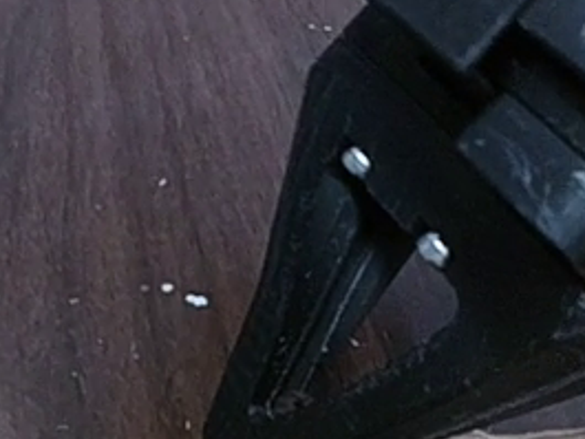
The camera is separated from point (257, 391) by 13.5 centimeters.
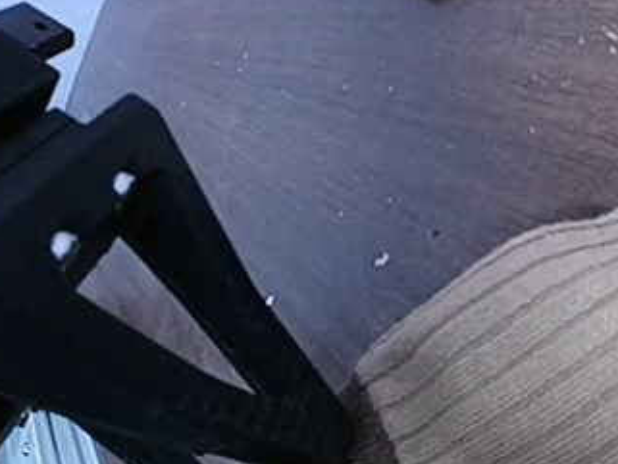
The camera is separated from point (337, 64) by 19.8 centimeters.
